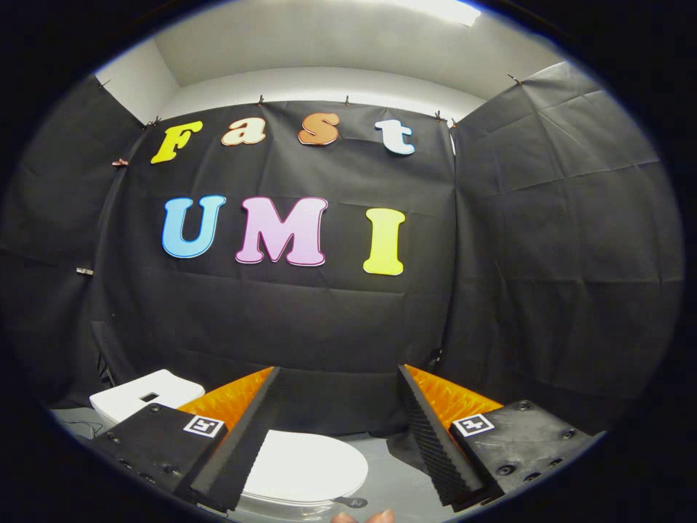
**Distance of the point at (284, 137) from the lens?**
0.973 m

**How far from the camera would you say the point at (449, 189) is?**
1.035 m

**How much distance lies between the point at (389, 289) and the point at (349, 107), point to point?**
1.122 m

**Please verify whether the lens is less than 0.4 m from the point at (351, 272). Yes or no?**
No

